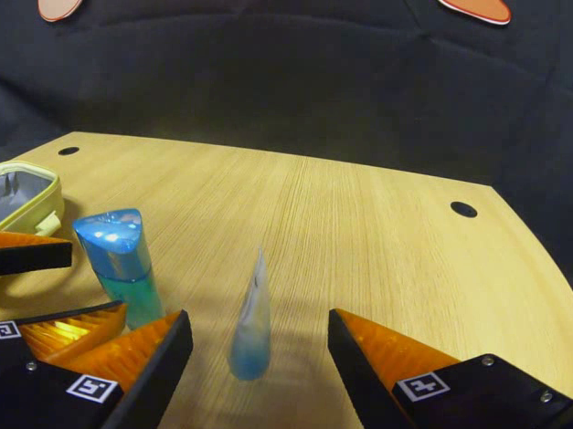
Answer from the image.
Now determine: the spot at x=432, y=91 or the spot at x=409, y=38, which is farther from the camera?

I think the spot at x=432, y=91.

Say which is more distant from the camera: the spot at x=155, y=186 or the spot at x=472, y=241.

The spot at x=155, y=186 is further.

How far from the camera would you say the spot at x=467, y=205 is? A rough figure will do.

About 458 millimetres.

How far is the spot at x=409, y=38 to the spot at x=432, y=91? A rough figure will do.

About 111 millimetres apart.

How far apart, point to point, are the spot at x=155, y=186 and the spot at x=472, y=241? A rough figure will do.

Around 497 millimetres, point to point.

